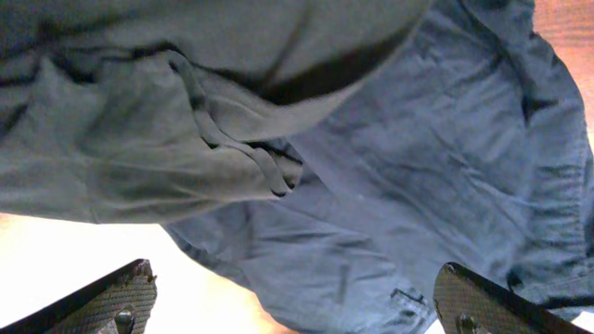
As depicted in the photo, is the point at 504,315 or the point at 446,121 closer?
the point at 504,315

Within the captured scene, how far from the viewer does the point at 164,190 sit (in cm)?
29.0

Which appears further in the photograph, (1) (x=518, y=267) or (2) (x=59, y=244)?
(2) (x=59, y=244)

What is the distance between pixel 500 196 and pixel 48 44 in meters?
0.414

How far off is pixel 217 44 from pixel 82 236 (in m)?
0.280

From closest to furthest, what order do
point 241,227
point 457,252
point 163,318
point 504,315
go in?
point 504,315 → point 457,252 → point 241,227 → point 163,318

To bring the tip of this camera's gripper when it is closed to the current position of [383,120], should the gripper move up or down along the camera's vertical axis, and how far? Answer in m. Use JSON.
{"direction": "up", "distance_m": 0.074}

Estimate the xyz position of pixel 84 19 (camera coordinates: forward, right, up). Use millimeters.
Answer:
(249, -175, 122)

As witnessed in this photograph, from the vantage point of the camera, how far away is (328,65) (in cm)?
25.3

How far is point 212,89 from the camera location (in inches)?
10.24

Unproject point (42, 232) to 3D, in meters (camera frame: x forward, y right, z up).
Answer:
(0.357, -0.302, -0.080)

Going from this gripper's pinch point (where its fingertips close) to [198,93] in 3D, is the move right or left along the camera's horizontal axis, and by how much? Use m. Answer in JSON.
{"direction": "left", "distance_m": 0.084}

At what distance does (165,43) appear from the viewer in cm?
25.4

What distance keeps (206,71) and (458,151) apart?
0.229 m

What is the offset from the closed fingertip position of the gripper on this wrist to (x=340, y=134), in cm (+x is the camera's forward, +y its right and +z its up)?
(17.5, 4.1, 6.3)

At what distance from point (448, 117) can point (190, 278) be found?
0.328 m

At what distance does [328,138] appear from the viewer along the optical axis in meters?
0.272

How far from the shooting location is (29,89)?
10.25 inches

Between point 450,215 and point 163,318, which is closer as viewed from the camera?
point 450,215

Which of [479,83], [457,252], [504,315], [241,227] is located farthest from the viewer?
[241,227]

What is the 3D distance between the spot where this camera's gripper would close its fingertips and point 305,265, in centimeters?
24.1

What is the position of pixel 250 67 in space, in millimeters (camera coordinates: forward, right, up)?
(260, -38, 85)

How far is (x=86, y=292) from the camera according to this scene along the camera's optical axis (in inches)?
2.71

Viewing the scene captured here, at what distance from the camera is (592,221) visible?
0.819 feet

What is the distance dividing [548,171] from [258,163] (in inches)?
9.81

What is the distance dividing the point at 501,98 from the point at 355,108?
0.376 ft

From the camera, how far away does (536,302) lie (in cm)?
28.1
